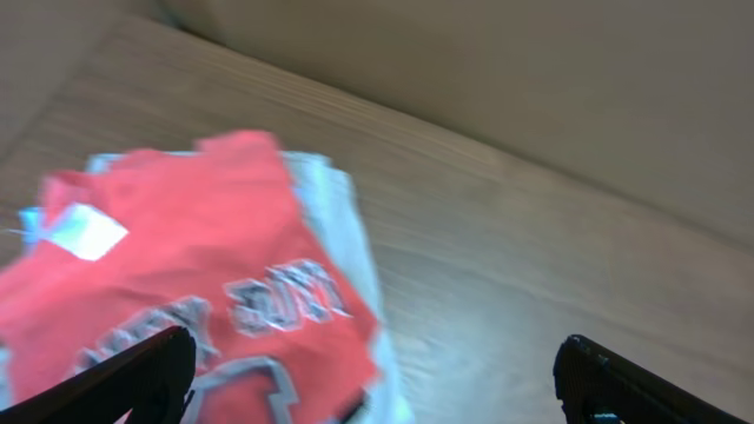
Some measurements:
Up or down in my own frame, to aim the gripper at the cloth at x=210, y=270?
Go down.
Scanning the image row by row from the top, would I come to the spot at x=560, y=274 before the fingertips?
Yes.
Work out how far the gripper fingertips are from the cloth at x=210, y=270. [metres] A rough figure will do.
About 0.18 metres straight-line.
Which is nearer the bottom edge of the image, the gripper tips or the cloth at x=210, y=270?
The gripper tips are closer to the bottom edge than the cloth at x=210, y=270.
